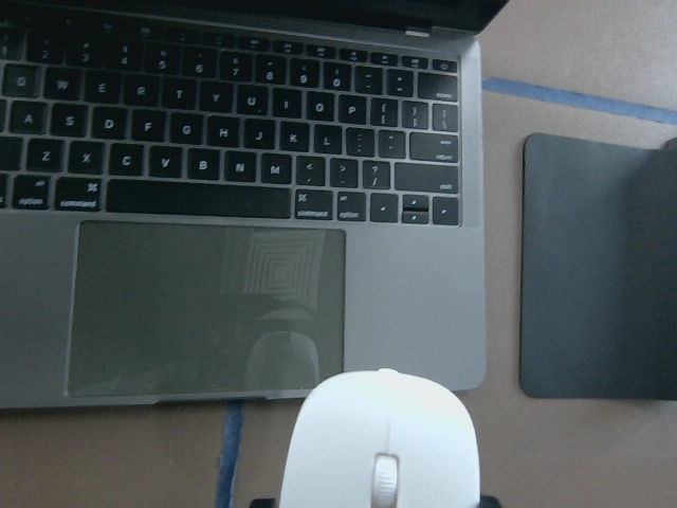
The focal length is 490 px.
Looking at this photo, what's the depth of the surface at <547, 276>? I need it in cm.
30.7
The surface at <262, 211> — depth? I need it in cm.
26.9
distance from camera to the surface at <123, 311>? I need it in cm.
24.9
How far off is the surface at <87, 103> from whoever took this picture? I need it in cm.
25.5
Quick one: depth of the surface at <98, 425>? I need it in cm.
24.4
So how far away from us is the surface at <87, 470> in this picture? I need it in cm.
24.1
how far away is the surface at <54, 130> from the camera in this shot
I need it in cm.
24.9
